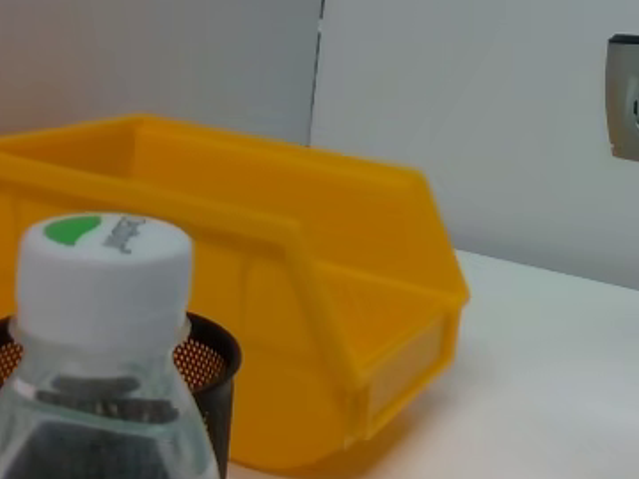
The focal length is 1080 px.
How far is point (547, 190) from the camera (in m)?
0.868
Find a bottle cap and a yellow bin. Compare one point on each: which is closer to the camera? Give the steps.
Bottle cap: pixel (103, 277), depth ≈ 19.4 cm
Yellow bin: pixel (371, 313), depth ≈ 56.8 cm
Compare the depths: 19.4 < 56.8
Closer to the camera: bottle cap
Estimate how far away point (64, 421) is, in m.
0.203
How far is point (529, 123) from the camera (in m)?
0.865
